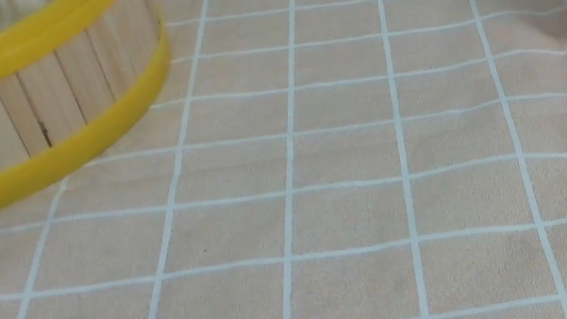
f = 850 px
[request] The surface at 302,187 or the surface at 160,101: which one is farther away from the camera?
[reply] The surface at 160,101.
[request] Would you say the surface at 241,67 is behind the surface at 336,237, depth-wise, from the camera's view?
[reply] Yes.
[request] Depth of the surface at 26,61 from the viewer?
[reply] 0.373 m.
[request] What distance is the surface at 364,131 from the camera at?
[reply] 0.390 m.
